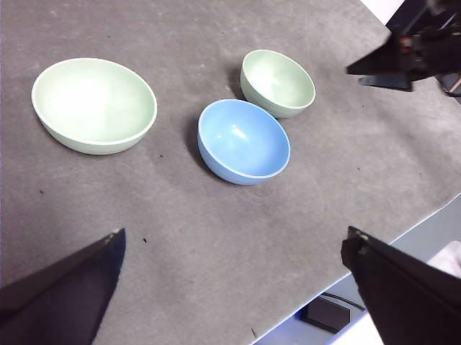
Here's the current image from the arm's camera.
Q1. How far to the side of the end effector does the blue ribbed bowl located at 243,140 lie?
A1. right by 12 millimetres

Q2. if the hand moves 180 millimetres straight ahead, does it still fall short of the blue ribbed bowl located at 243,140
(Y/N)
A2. Y

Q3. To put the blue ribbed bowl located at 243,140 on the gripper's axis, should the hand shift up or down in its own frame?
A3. down

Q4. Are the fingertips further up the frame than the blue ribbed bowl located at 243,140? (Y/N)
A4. N

